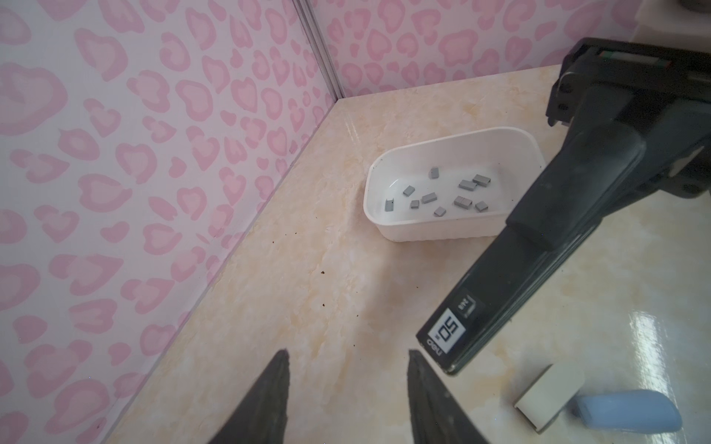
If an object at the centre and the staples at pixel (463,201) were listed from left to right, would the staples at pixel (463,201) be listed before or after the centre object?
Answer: After.
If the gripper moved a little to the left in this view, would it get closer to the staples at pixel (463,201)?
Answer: No.
